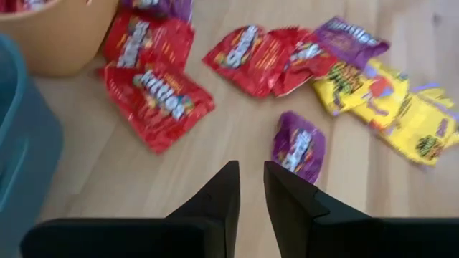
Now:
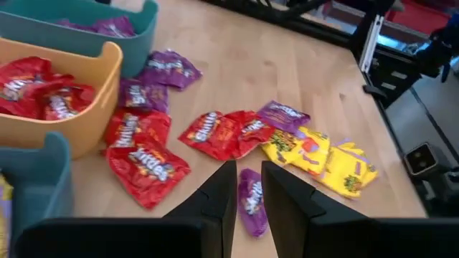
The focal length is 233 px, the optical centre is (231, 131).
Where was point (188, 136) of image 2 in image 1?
[215, 58]
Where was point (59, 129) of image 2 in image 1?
[14, 31]
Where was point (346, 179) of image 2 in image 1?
[421, 140]
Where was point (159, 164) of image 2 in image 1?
[173, 95]
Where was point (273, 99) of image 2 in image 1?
[338, 15]
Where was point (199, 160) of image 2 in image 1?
[227, 94]
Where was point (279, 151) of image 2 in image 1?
[337, 92]
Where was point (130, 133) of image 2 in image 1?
[136, 47]
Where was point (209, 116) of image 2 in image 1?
[246, 31]
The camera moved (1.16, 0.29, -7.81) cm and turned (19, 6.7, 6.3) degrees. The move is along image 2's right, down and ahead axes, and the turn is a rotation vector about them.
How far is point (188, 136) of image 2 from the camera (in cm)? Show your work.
Same point in image 1: (215, 58)
Lens distortion: small
Without the rotation = (215, 58) rotated by (-19, -6.7, -6.3) degrees = (185, 141)
Parallax in y = 141 - 136 = 5 px, too small to triangulate
Estimated depth ≈ 31.4 cm
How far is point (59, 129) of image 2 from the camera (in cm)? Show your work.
Same point in image 1: (14, 31)
Lens distortion: small
Without the rotation = (14, 31) rotated by (-19, -6.7, -6.3) degrees = (-31, 133)
Parallax in x = -31 - 59 = -90 px
Pixels from centre = -31 - 231 = -262 px
Depth = (focal length · move right - pixels from centre · move ahead) / parallax = (233 · 1.16 - (-262) · (-7.81)) / (-90) = (270.28 - 2046.22) / (-90) = -1775.94 / (-90) = 19.7 cm
